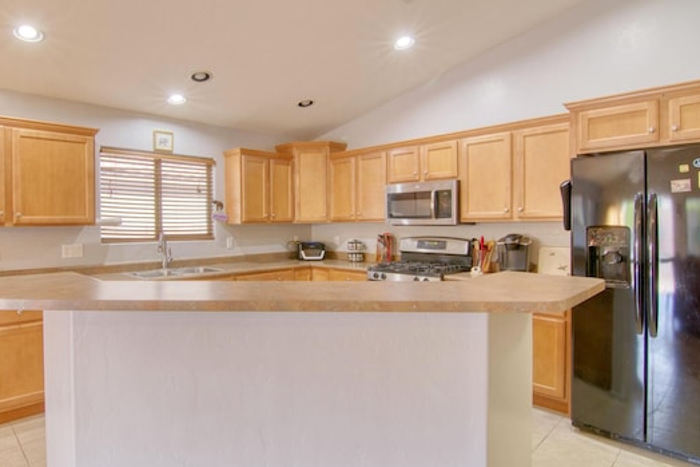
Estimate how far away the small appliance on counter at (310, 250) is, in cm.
490.6
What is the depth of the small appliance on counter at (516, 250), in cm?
334.6
